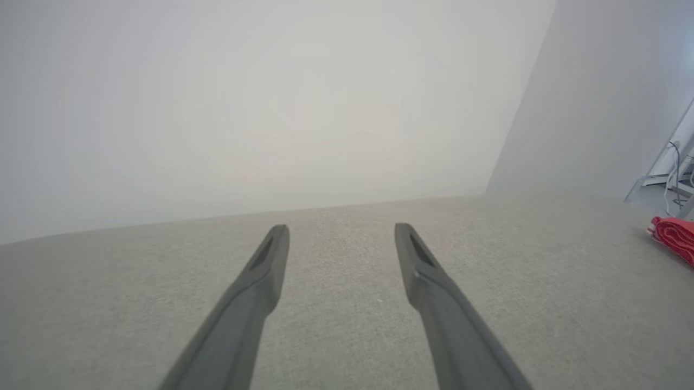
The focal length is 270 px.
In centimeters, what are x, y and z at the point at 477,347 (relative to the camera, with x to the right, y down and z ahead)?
(2.9, 3.5, 5.5)

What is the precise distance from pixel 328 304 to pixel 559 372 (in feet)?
0.601

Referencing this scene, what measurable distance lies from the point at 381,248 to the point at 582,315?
19.3 centimetres

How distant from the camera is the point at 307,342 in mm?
198

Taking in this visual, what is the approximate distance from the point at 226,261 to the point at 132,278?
8.7 centimetres

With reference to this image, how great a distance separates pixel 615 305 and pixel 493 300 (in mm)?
129

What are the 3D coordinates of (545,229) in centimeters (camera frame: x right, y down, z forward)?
(26.9, 6.0, 34.3)

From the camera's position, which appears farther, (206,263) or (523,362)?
(206,263)

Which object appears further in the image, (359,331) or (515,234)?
(515,234)

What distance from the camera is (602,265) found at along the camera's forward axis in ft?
0.941

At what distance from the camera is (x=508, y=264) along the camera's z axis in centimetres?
27.6

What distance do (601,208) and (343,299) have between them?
18.31 inches

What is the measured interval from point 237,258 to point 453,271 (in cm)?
22.6

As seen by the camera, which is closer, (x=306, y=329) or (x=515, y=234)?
(x=306, y=329)

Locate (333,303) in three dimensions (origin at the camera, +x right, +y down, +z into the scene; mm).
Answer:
(-10, 104, 229)

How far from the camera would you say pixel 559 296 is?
0.243 metres

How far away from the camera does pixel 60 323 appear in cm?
20.1

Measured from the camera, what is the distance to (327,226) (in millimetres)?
331

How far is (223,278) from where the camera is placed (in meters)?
0.252

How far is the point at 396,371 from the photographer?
18.1 cm

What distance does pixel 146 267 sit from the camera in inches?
10.28
